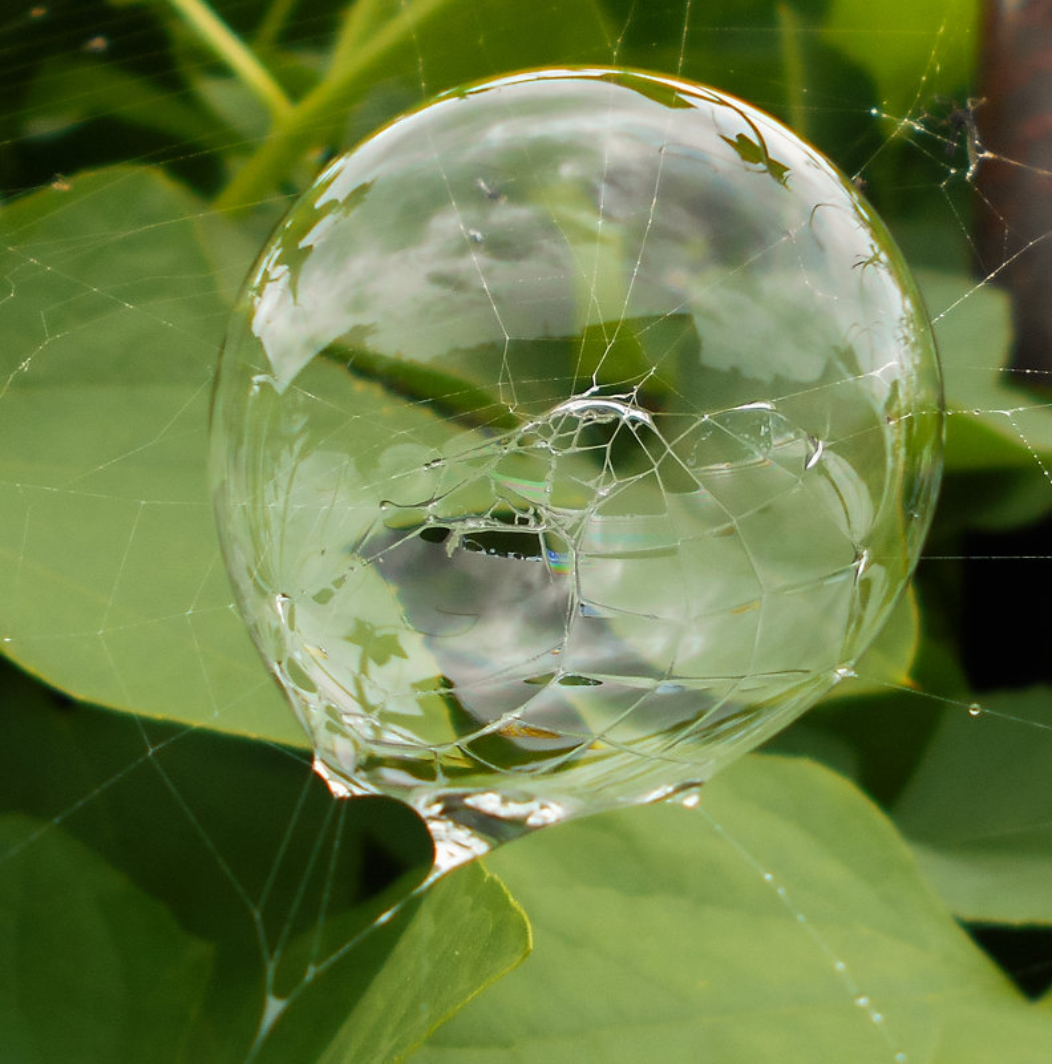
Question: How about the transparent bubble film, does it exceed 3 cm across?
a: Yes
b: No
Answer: a: Yes

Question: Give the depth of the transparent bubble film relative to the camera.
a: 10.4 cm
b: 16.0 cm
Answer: a: 10.4 cm

